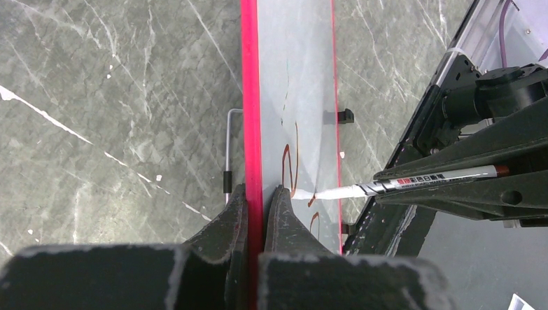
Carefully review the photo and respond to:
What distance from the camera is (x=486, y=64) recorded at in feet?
1.799

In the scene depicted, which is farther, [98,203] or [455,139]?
[455,139]

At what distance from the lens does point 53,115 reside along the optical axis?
306 millimetres

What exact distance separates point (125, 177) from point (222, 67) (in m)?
0.169

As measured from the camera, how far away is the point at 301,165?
0.639 ft

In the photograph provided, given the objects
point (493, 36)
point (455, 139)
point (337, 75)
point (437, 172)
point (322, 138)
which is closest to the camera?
point (437, 172)

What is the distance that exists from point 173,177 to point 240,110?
11.3 centimetres

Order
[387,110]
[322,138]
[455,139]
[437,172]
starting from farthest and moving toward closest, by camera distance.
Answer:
[455,139] > [387,110] > [322,138] > [437,172]

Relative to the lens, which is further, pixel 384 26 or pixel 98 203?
pixel 384 26

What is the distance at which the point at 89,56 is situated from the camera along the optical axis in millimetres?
321

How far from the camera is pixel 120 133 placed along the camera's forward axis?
1.074 ft

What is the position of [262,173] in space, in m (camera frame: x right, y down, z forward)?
(-0.005, 0.007, 0.121)

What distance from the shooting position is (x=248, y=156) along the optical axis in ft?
0.396

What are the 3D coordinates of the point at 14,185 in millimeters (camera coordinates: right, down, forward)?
(-251, 30, 292)

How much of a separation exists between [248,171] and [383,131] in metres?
0.383

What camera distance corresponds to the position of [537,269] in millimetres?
574

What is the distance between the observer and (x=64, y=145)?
1.012 feet

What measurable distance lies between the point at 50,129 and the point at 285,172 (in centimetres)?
27.7

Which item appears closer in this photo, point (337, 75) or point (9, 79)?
point (9, 79)

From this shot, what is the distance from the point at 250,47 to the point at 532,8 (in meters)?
0.767

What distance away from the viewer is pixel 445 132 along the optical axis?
19.32 inches

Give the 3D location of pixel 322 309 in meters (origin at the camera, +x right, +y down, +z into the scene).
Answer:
(0.005, 0.016, 0.031)

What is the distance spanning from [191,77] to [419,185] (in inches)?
10.81
